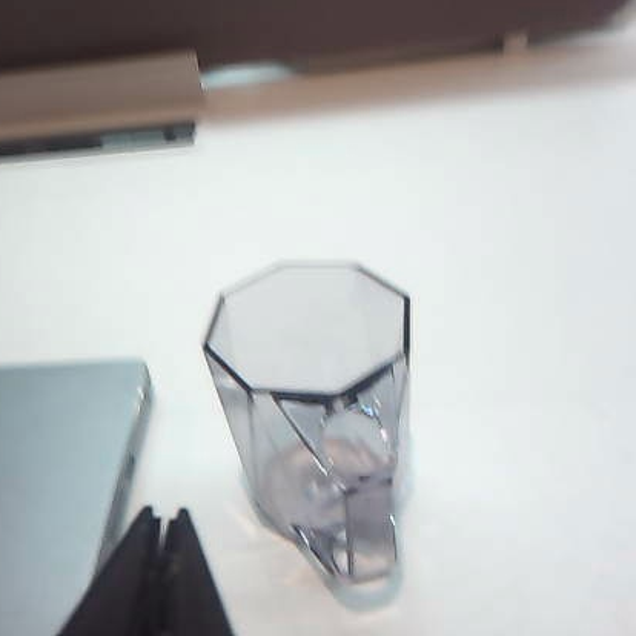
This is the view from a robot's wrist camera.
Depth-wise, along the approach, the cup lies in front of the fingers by 11 cm.
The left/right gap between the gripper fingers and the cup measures 4 cm to the right.
